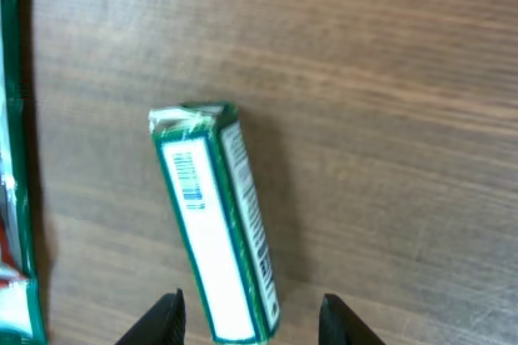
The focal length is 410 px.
[request] For alignment with the green package @ <195, 129>, would you move the gripper left or right? Reply in plain English.
[reply] To center on the green package @ <195, 129>, the arm must translate left.
[request] In this picture, how far from the camera is the green package @ <195, 129>? Measure in cm. Reply in plain English.
[reply] The green package @ <195, 129> sits 13.8cm from the camera.
[request] To aim the TCP right at the green package @ <195, 129>, is that up or down in the image? Reply in plain English.
[reply] To line up on the green package @ <195, 129>, the camera view shows the gripper should go up.
